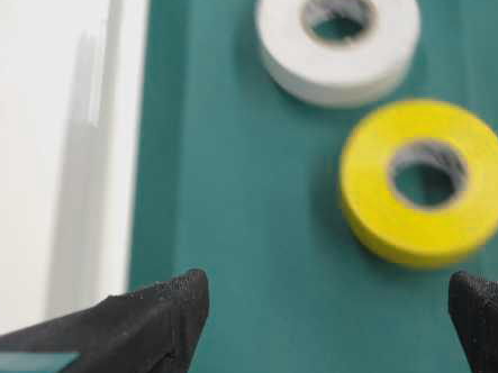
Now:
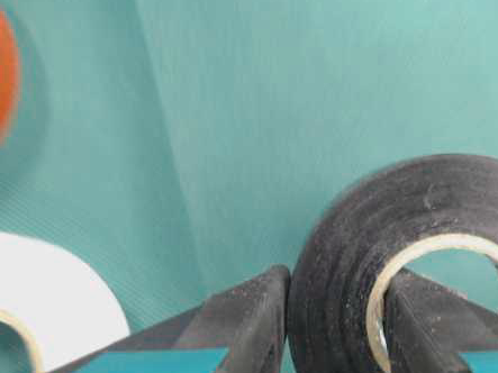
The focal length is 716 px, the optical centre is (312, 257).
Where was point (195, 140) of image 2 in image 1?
out of view
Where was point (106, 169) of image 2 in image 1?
out of view
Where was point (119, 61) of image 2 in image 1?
out of view
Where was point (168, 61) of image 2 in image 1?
out of view
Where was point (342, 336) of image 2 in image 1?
out of view
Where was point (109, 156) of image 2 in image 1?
out of view
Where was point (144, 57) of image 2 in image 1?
out of view
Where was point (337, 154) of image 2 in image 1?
out of view
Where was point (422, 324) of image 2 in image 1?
on the gripper
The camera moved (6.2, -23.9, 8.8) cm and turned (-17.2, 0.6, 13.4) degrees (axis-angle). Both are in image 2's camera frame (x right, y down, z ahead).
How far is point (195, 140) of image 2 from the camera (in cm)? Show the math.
Match in image 1: out of view, so can't triangulate
Estimated depth ≈ 21.7 cm
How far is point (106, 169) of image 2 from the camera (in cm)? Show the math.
Match in image 1: out of view, so can't triangulate
Estimated depth ≈ 21.8 cm
